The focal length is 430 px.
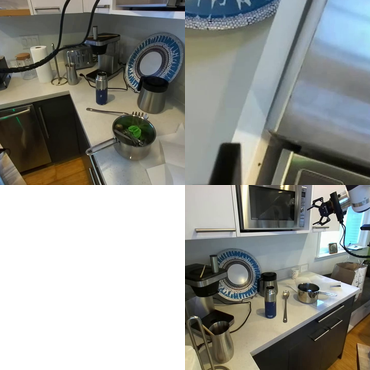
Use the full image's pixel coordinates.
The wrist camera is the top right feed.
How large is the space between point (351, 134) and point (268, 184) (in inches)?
3.21

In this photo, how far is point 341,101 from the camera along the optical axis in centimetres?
24.8

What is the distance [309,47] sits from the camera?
0.865 ft

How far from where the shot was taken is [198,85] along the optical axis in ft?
2.413

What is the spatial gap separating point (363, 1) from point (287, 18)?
57 mm

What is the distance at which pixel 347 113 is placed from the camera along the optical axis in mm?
245

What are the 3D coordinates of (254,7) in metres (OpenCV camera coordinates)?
(-0.037, -0.137, 0.712)

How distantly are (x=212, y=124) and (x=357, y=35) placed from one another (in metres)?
0.485

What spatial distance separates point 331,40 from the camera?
0.262m

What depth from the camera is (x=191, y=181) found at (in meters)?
0.696

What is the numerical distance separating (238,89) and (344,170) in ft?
1.486

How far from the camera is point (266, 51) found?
300 millimetres

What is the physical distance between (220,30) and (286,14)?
0.462 meters

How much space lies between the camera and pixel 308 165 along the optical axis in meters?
0.284

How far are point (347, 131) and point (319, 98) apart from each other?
25mm

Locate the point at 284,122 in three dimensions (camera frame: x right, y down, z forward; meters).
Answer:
(0.004, 0.017, 0.252)

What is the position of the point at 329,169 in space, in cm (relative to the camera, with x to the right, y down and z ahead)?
(3.4, 5.0, 28.0)

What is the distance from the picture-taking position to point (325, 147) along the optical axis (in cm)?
24.2
